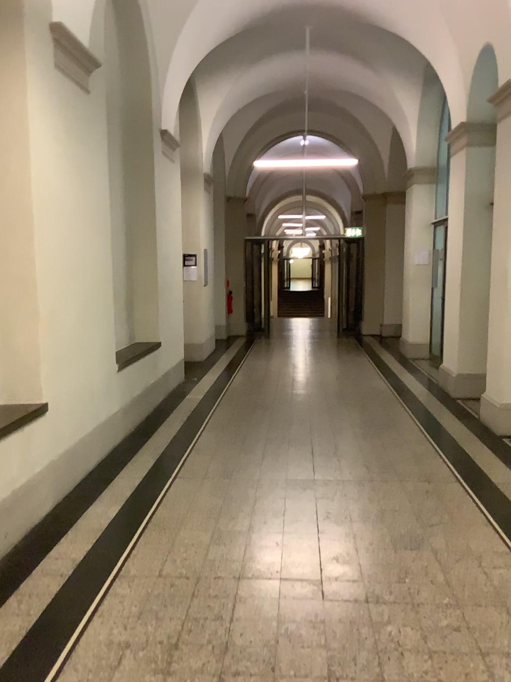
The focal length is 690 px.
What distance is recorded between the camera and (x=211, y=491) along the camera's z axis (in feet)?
15.1

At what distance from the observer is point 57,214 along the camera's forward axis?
4.50m

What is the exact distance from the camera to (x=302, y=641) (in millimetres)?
2765

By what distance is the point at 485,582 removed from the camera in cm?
330

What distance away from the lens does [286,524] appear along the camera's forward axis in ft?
13.2

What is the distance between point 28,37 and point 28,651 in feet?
11.2

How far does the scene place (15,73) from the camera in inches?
163

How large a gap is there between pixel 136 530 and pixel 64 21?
3.33 meters

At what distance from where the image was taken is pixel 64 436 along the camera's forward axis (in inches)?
180

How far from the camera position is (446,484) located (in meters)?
4.70

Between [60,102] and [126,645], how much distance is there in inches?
134

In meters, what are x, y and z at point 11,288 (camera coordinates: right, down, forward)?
(-1.46, -0.31, 4.16)

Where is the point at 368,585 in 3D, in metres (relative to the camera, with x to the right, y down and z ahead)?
(0.53, 1.15, 3.25)

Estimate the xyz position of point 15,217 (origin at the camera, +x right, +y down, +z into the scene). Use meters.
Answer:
(-1.44, -0.74, 4.16)

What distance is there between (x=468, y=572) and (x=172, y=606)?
4.79 ft

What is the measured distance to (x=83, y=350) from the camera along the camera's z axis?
4905 millimetres

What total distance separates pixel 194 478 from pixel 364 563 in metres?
1.71
